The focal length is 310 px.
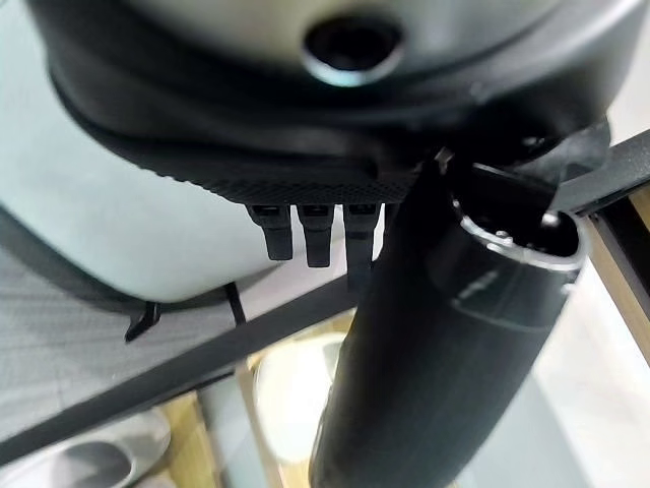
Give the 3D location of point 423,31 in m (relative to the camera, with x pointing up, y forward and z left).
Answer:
(0.030, 0.041, -0.011)

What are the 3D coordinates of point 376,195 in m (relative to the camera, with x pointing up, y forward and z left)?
(0.015, 0.076, -0.009)

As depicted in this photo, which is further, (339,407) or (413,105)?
(339,407)

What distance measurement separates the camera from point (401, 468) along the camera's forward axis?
0.071 m

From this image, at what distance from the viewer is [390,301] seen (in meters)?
0.062

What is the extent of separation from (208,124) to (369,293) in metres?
0.046

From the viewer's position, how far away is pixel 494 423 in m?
0.064

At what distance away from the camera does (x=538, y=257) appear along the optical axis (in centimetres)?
4.8

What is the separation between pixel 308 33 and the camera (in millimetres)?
41

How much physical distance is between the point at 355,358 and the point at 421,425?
0.75 inches

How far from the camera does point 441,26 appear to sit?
0.134 feet

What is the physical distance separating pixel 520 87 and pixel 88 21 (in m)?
0.060

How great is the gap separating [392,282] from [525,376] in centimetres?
3.2

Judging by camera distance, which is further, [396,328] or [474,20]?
[396,328]

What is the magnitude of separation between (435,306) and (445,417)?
25mm

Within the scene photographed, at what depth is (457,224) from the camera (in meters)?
0.051

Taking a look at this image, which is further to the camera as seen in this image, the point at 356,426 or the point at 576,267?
the point at 356,426

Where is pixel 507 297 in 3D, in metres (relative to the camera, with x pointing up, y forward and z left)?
(-0.006, 0.050, -0.027)

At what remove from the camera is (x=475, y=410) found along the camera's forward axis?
6.1cm

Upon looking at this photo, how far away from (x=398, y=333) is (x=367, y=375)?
0.014m

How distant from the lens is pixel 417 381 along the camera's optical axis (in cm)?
6.0
